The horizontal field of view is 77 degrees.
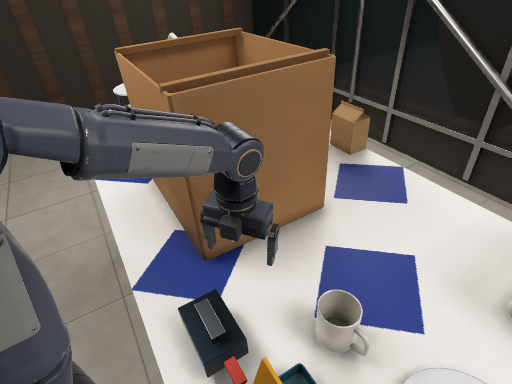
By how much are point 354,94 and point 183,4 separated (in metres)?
2.183

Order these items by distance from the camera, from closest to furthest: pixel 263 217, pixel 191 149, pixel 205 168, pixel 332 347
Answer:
1. pixel 191 149
2. pixel 205 168
3. pixel 263 217
4. pixel 332 347

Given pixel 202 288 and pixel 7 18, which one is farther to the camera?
pixel 7 18

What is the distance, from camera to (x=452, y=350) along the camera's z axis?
647 millimetres

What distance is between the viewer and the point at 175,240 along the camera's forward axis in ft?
3.125

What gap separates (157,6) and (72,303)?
313.7cm

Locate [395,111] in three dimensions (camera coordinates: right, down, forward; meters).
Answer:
(1.162, -0.670, 2.696)

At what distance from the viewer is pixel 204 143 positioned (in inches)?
15.40

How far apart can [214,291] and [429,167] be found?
247.7 centimetres

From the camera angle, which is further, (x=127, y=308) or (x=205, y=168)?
(x=127, y=308)

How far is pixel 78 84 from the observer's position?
347.9 cm

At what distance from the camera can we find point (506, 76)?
1.933m

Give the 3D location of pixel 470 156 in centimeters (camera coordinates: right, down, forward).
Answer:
(151.3, -25.0, 228.3)

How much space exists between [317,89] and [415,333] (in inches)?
23.05

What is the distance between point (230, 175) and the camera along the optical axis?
17.37 inches

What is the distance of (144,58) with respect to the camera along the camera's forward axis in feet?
3.363

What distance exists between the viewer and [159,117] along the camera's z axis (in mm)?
363

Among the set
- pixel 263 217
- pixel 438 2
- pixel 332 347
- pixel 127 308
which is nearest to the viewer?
pixel 263 217

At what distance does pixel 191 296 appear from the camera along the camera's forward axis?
0.789m

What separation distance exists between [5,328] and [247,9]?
14.553 ft

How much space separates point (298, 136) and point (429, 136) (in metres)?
2.167

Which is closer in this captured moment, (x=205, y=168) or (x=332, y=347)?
(x=205, y=168)

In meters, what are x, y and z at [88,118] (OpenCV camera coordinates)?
(-0.158, -0.069, 0.304)
